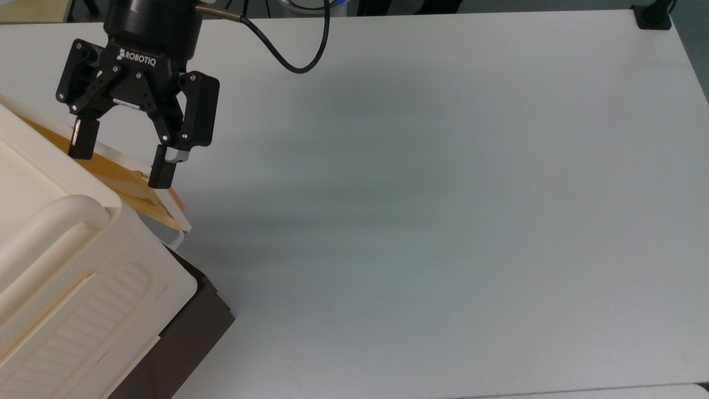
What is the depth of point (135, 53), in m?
0.42
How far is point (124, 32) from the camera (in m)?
0.39
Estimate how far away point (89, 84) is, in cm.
42.6
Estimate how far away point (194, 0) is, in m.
0.43
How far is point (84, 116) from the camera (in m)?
0.44
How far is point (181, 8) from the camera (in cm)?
40.1
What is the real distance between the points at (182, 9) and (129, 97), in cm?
8.8
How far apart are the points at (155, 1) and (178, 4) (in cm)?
1.7
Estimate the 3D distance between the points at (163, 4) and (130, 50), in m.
0.06
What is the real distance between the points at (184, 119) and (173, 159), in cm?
3.7
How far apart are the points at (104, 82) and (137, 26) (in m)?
0.06
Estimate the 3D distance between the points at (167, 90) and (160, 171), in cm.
6.8
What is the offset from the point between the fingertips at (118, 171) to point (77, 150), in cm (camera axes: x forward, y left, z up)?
0.5, 3.9, 1.9
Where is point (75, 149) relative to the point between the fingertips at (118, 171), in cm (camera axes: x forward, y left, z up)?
0.3, 3.9, 1.9
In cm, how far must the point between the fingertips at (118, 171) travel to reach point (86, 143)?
4.5
